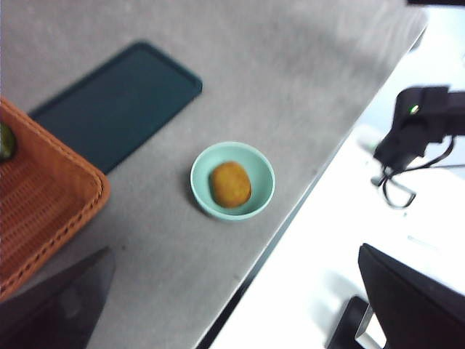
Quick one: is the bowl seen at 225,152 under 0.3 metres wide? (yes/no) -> Yes
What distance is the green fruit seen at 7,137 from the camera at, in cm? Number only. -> 44.7
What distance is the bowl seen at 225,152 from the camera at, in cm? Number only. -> 49.6
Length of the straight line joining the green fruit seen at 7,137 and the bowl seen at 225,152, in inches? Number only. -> 11.7
